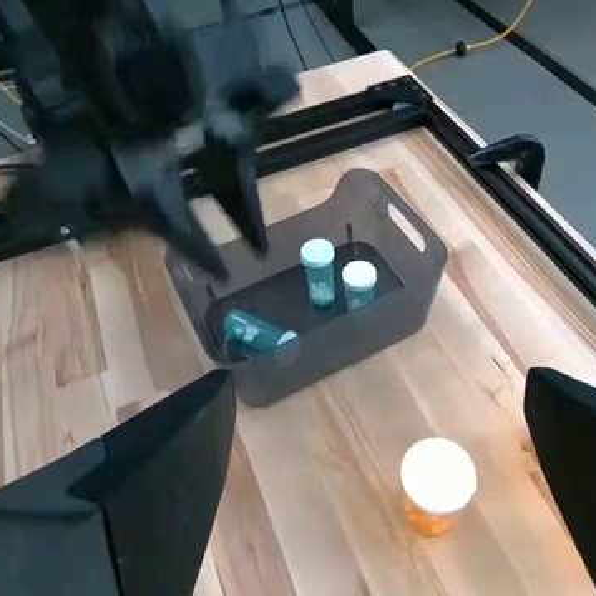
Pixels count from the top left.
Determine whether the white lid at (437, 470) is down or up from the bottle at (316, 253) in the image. down
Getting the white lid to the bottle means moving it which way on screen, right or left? left
